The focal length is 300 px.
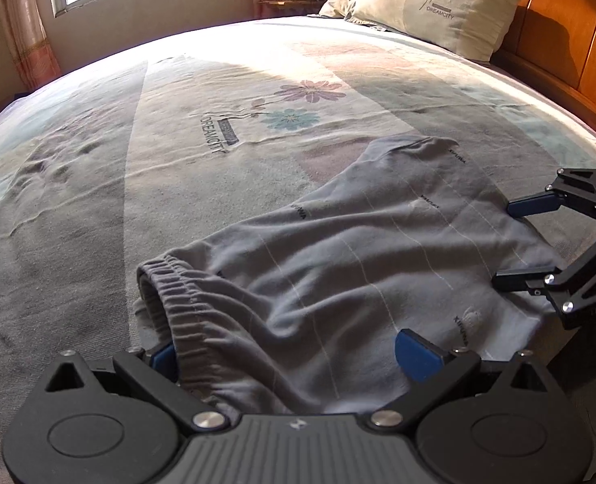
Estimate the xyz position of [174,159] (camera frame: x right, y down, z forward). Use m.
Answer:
(-0.133, -0.091, 0.300)

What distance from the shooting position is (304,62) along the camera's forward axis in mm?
539

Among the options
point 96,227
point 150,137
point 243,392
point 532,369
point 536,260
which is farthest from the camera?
point 150,137

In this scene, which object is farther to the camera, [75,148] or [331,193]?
[75,148]

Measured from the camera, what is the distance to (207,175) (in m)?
0.279

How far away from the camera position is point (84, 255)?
0.696ft

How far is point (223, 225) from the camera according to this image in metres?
0.235

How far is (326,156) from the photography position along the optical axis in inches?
11.84

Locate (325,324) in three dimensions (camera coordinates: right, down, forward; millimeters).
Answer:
(14, 43, 154)

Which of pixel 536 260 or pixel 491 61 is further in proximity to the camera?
pixel 491 61

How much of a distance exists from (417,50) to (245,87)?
592 millimetres

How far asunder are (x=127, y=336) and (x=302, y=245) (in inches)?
5.21

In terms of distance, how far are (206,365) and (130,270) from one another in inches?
4.95

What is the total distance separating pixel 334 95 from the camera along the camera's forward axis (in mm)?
420

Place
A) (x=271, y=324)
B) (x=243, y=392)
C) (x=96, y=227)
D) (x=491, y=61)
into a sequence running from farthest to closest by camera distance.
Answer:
(x=491, y=61) > (x=96, y=227) > (x=271, y=324) > (x=243, y=392)

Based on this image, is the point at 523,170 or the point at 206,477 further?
the point at 523,170

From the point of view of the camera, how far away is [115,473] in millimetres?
34

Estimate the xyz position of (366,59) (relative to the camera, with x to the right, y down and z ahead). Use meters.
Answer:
(0.151, -0.408, 0.571)

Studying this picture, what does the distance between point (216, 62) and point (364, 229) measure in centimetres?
58.5

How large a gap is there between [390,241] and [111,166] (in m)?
0.309

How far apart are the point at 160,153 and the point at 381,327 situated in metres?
0.295

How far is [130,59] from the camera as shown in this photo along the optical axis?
78.3 cm

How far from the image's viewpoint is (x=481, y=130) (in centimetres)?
36.8
